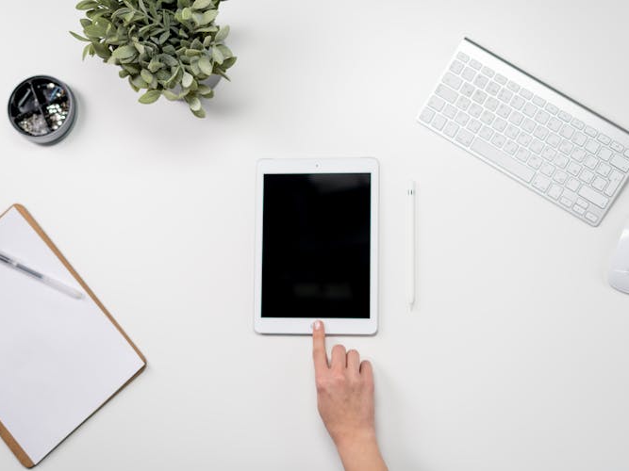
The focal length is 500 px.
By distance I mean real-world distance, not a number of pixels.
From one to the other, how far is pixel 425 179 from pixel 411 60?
204 millimetres

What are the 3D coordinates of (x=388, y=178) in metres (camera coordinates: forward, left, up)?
(0.83, -0.12, 0.10)

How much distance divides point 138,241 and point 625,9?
0.90 meters

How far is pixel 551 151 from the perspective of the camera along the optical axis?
812mm

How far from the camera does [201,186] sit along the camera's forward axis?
2.82ft

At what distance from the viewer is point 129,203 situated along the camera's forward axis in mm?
868

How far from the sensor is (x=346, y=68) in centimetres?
85

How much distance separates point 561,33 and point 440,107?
0.23 meters

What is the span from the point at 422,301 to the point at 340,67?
0.42 metres

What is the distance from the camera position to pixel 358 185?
2.72ft

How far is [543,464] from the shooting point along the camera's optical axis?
777 millimetres

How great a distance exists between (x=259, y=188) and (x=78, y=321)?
0.38 metres

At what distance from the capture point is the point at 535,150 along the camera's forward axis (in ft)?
2.67

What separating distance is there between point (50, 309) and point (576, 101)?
3.11ft

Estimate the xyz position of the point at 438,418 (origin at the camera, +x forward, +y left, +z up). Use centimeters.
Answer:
(80, -20, -29)

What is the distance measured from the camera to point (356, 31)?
849 millimetres

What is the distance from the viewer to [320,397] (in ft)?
2.60

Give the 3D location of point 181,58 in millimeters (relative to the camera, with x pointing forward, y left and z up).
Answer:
(758, 202, 268)
